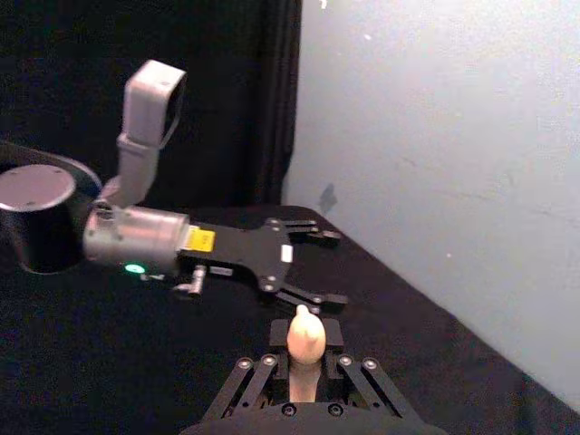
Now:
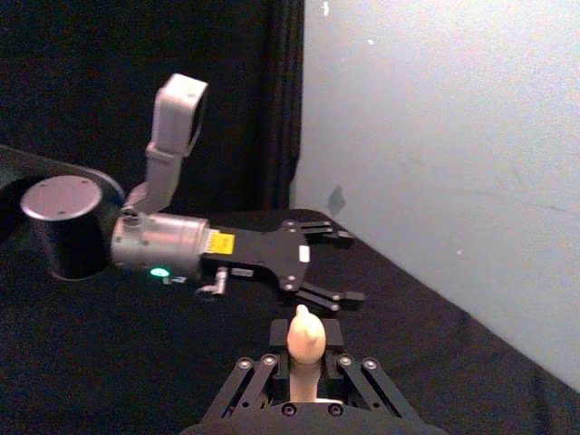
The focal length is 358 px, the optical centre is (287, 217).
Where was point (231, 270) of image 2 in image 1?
[209, 268]
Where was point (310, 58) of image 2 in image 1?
[306, 53]
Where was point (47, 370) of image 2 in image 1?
[16, 367]
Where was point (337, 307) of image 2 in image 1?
[318, 310]
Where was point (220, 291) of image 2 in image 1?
[196, 290]
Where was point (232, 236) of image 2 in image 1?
[212, 233]
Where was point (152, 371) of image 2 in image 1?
[127, 370]
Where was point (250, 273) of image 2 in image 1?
[229, 272]
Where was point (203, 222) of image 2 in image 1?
[182, 217]
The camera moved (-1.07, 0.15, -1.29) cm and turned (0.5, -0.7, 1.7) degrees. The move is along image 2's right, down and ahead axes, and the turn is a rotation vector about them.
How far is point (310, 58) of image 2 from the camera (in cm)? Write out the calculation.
Match in image 1: (306, 53)
Lens distortion: small
With the camera's turn undone = (306, 53) rotated by (-0.5, 0.7, -1.7) degrees = (305, 56)
Disparity in x = 305 - 310 = -5 px, too small to triangulate
Depth by eye ≈ 84.6 cm
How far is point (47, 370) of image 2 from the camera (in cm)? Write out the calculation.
Match in image 1: (16, 367)
Lens distortion: small
With the camera's turn undone = (16, 367) rotated by (-0.5, 0.7, -1.7) degrees = (26, 377)
Disparity in x = 26 - 47 = -21 px
Pixels from centre = 26 - 287 = -261 px
Depth = (focal length * move right - pixels from centre * move ahead) / disparity = (358 * (-1.07) - (-261) * (-1.29)) / (-21) = (-383.06 - 336.69) / (-21) = -719.75 / (-21) = 34.3 cm
